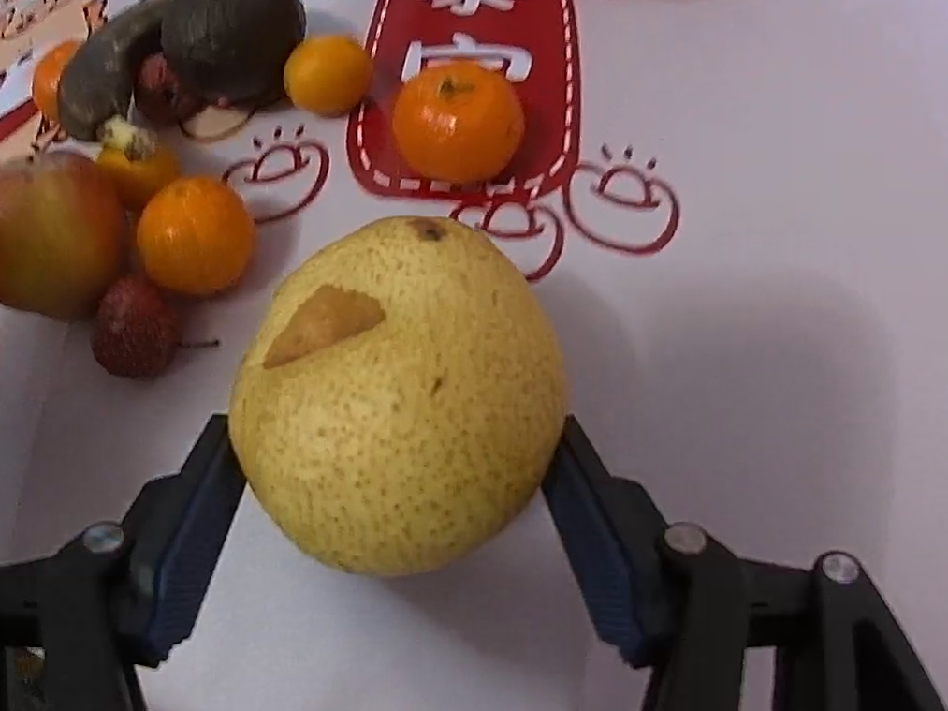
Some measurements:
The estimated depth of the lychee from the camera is 167 millimetres.
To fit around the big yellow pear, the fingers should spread 64 millimetres.
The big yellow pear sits 91 millimetres from the camera.
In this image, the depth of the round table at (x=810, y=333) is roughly 155 millimetres.
